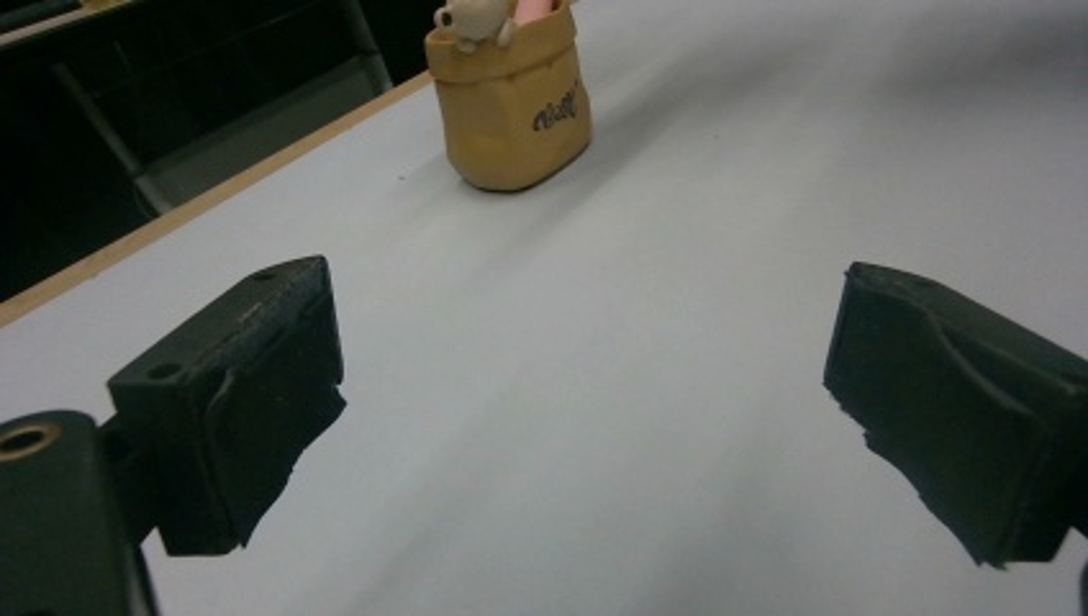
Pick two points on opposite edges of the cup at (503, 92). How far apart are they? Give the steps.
Actual size ≈ 7.5 cm
Opposite edges: (440, 104), (581, 78)
Apparent size = √((581 - 440)² + (104 - 78)²) = 143 px
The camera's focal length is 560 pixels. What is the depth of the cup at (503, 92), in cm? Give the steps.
Distance = focal length · actual size / apparent size = 560 · 7.5 / 143 = 29.4 cm
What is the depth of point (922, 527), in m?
0.13
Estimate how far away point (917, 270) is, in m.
0.20
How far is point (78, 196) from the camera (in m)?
1.29
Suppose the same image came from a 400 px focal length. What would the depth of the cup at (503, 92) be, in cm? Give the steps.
Distance = focal length · actual size / apparent size = 400 · 7.5 / 143 = 21.0 cm
